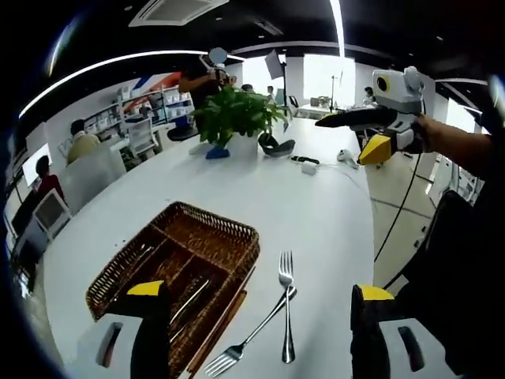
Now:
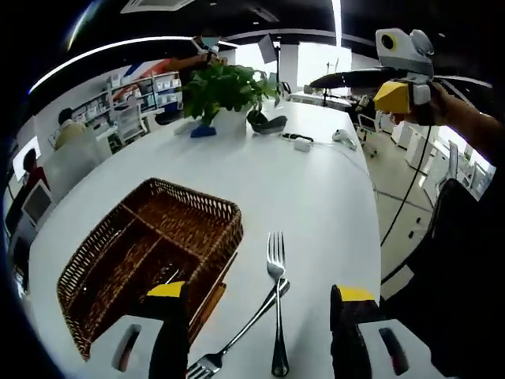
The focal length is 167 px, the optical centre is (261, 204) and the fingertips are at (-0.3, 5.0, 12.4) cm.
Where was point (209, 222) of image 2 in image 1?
[231, 241]
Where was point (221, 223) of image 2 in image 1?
[241, 243]
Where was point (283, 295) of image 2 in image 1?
[292, 299]
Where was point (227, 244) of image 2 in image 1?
[248, 260]
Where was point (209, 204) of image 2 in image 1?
[231, 227]
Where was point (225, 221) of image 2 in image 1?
[244, 241]
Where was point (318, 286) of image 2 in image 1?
[325, 292]
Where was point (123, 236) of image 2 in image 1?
[157, 253]
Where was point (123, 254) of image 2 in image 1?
[155, 268]
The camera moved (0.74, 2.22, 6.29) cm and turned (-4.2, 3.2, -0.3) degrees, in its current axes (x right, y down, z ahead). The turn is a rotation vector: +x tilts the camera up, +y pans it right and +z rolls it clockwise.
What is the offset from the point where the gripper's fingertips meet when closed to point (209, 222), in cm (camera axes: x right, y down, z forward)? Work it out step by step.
Same point in image 1: (231, 241)
Lens distortion: small
With the camera's turn undone = (231, 241) rotated by (4.2, -3.2, 0.3) degrees = (222, 229)
Shift in x = 222 − 209 = 13 px
Pixels from centre = 222 − 261 = -39 px
Depth = (focal length × move right − pixels from centre × move ahead) ÷ shift = (167 × 0.74 − (-39) × 6.29) ÷ 13 = (123.58 − (-245.31)) ÷ 13 = 368.89 ÷ 13 = 28.4 cm
Right of the camera ≈ -9.3 cm
Down from the camera ≈ 3.1 cm
From the fingertips = (right, down, depth) − fingertips = (-9.3, 3.1, 28.4) − (-0.3, 5.0, 12.4) = (-9.0, -1.9, 16.0) cm
Between the fingers? no
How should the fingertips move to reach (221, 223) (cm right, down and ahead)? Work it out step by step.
Same point in image 1: (241, 243)
Lens distortion: small
With the camera's turn undone = (241, 243) rotated by (4.2, -3.2, 0.3) degrees = (232, 230)
Shift in x = 232 − 221 = 11 px
Pixels from centre = 232 − 261 = -29 px
Depth = (focal length × move right − pixels from centre × move ahead) ÷ shift = (167 × 0.74 − (-29) × 6.29) ÷ 11 = (123.58 − (-182.41)) ÷ 11 = 305.99 ÷ 11 = 27.8 cm
Right of the camera ≈ -6.9 cm
Down from the camera ≈ 3.3 cm
From the fingertips = (right, down, depth) − fingertips = (-6.9, 3.3, 27.8) − (-0.3, 5.0, 12.4) = (-6.6, -1.7, 15.4) cm
Between the fingers? no
